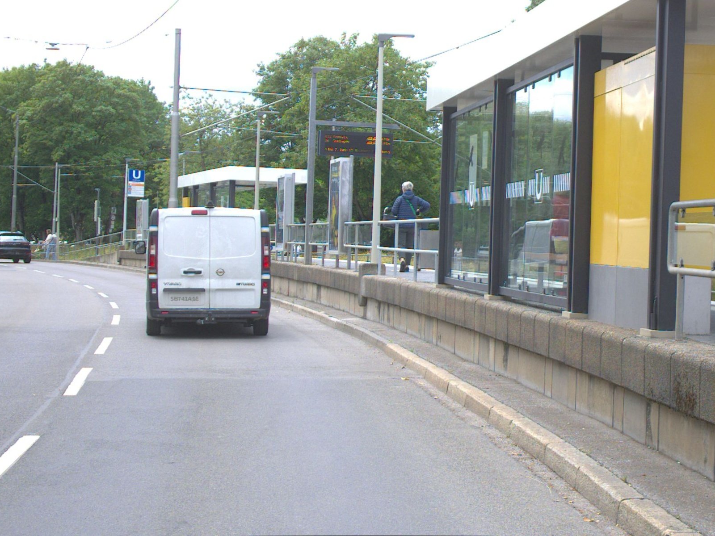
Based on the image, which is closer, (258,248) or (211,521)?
(211,521)

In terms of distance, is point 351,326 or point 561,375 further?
point 351,326

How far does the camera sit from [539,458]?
429 inches

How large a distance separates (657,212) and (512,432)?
7.29 feet

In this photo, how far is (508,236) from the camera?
16116 millimetres

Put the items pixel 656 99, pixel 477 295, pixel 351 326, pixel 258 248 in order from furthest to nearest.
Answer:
1. pixel 351 326
2. pixel 258 248
3. pixel 477 295
4. pixel 656 99

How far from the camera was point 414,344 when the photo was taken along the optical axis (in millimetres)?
20121

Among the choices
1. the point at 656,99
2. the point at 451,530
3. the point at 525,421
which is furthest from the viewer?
the point at 525,421

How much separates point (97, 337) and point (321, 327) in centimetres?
446

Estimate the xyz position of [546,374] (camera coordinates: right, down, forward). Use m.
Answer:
(1.70, 0.96, 13.78)

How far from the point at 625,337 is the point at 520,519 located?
2831 millimetres

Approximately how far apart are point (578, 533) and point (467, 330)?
1000cm

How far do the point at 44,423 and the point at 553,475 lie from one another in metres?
4.61

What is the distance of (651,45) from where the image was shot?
12580mm

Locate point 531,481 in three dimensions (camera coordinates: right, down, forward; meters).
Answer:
(1.12, 1.37, 9.86)

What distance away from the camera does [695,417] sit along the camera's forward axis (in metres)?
8.86

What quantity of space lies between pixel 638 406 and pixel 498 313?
5118 mm

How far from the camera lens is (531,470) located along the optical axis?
33.8 ft

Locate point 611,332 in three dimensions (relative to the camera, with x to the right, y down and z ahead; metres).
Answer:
(1.91, 0.48, 11.55)

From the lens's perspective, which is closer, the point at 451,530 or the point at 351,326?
the point at 451,530

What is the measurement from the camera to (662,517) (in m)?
7.80

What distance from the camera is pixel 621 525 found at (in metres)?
8.24

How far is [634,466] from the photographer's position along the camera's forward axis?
9515 mm
